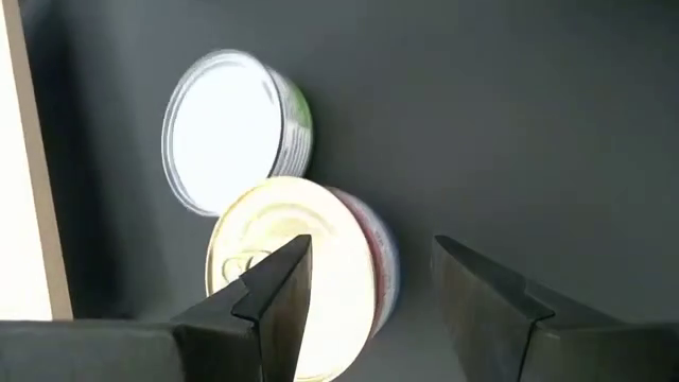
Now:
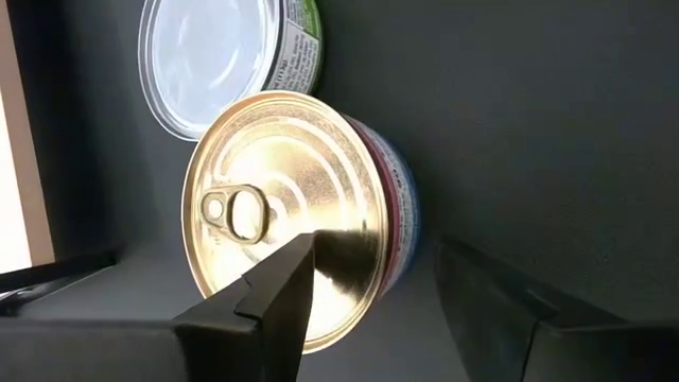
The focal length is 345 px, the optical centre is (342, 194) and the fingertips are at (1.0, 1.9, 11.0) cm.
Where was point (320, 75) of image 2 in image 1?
[313, 154]
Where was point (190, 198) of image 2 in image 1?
[211, 263]
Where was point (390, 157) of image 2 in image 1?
[373, 222]
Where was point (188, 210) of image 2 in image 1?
[210, 275]
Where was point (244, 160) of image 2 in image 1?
[256, 232]
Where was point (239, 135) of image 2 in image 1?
[251, 212]
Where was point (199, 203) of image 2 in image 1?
[220, 267]
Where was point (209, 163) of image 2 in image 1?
[227, 236]
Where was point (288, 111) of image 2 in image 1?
[293, 192]
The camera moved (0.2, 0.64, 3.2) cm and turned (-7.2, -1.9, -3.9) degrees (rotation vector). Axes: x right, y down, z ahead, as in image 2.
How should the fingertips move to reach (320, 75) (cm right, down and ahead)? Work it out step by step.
Match in image 1: (313, 154)
Lens distortion: small
Without the rotation = (313, 154) rotated by (7.2, 1.9, 3.9) degrees = (328, 108)
Shift in y = 108 − 75 = 33 px
Pixels from centre = 108 − 194 = -86 px
Depth = (focal length × move down − pixels from centre × move ahead) ÷ shift = (345 × 0.64 − (-86) × 3.2) ÷ 33 = (220.8 − (-275.2)) ÷ 33 = 496 ÷ 33 = 15.0 cm
Right of the camera = (x − centre x) × depth ÷ focal length = (320 − 342) × 15.0 ÷ 345 = -1.0 cm
Down from the camera = (y − centre y) × depth ÷ focal length = (75 − 194) × 15.0 ÷ 345 = -5.2 cm
From the fingertips = (right, down, depth) − fingertips = (-1.0, -5.2, 15.0) − (1.0, 1.9, 11.0) = (-2.0, -7.1, 4.0) cm
Between the fingers? no
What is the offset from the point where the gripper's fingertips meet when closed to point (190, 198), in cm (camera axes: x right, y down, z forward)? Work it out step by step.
Match in image 1: (211, 263)
Lens distortion: small
Without the rotation = (211, 263) rotated by (7.2, 1.9, 3.9) degrees = (223, 210)
Shift in x = 223 − 190 = 33 px
Pixels from centre = 223 − 342 = -119 px
Depth = (focal length × move right − pixels from centre × move ahead) ÷ shift = (345 × 0.2 − (-119) × 3.2) ÷ 33 = (69 − (-380.8)) ÷ 33 = 449.8 ÷ 33 = 13.6 cm
Right of the camera = (x − centre x) × depth ÷ focal length = (190 − 342) × 13.6 ÷ 345 = -6.0 cm
Down from the camera = (y − centre y) × depth ÷ focal length = (198 − 194) × 13.6 ÷ 345 = 0.2 cm
From the fingertips = (right, down, depth) − fingertips = (-6.0, 0.2, 13.6) − (1.0, 1.9, 11.0) = (-7.0, -1.7, 2.6) cm
Between the fingers? no
